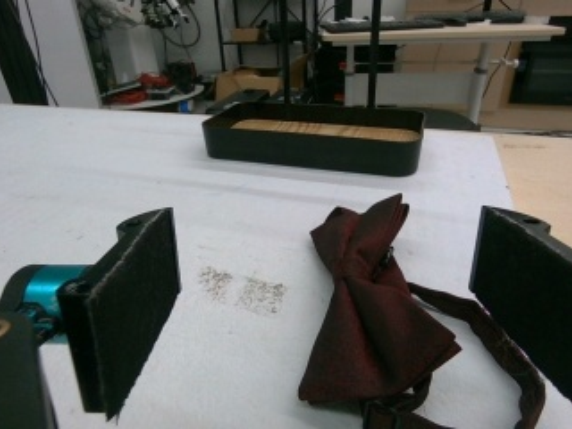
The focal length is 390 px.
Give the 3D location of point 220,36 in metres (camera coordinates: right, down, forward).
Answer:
(-0.537, -1.466, 3.185)

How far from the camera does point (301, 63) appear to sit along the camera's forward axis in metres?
2.777

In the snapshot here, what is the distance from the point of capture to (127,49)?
9.666 feet

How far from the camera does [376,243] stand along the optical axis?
198mm

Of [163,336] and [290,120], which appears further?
[290,120]

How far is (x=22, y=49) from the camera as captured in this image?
125.7cm

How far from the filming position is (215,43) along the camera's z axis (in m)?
3.362

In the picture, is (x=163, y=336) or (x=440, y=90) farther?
(x=440, y=90)

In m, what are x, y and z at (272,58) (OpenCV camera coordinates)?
(-0.115, -1.344, 3.329)

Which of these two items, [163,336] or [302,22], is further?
[302,22]

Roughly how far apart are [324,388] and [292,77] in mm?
2789

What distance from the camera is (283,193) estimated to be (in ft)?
0.984

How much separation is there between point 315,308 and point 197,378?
0.210 ft

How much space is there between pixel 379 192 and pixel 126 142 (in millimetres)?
288

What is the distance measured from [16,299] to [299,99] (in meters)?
1.935

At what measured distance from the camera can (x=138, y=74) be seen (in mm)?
3016

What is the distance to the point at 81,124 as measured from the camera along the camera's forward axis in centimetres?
50.1
